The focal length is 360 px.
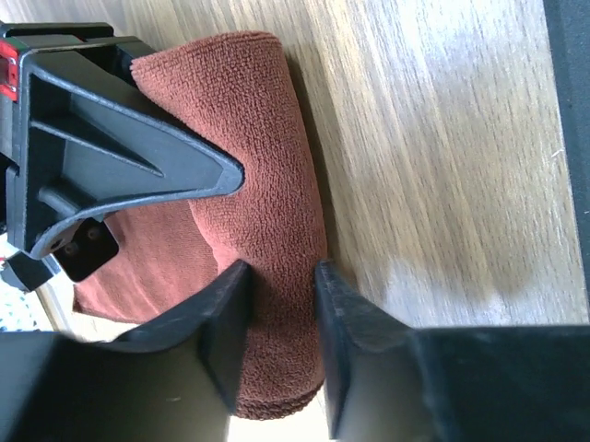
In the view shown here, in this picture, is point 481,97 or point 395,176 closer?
point 481,97

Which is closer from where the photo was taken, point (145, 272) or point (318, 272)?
point (318, 272)

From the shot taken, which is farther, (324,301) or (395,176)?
(395,176)

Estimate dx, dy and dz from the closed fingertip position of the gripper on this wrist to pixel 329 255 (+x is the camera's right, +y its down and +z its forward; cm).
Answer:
(2.1, -0.2, 2.0)

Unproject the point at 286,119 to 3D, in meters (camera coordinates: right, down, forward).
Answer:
(-0.004, -0.040, 0.136)

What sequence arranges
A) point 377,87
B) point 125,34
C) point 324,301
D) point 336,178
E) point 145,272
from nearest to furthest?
point 324,301 < point 377,87 < point 336,178 < point 125,34 < point 145,272

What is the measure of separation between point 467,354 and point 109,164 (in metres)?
0.153

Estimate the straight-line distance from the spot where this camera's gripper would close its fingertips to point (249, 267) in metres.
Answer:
0.017

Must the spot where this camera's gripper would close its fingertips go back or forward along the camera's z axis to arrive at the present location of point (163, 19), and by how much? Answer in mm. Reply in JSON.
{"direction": "forward", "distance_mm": 33}

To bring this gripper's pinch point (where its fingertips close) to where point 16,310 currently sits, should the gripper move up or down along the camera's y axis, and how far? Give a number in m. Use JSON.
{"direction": "down", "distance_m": 0.077}

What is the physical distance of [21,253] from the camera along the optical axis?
21.3 centimetres

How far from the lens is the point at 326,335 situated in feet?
0.346

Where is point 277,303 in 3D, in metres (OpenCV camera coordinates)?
(-0.008, 0.030, 0.140)

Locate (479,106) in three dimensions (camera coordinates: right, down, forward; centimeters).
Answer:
(6.0, -3.9, 11.7)

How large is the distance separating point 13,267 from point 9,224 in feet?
0.187

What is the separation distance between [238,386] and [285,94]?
0.106m

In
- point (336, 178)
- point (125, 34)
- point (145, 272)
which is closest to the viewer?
point (336, 178)

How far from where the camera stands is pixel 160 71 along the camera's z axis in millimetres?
127

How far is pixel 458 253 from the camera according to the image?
0.136 m

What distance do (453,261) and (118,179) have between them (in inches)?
5.48

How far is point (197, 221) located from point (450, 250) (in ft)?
0.335

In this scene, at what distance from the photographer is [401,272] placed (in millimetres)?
152

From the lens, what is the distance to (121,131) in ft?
0.456

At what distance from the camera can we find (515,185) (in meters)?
0.118

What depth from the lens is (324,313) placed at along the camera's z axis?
0.110m

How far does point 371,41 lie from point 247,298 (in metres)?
0.105

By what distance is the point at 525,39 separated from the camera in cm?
10.5
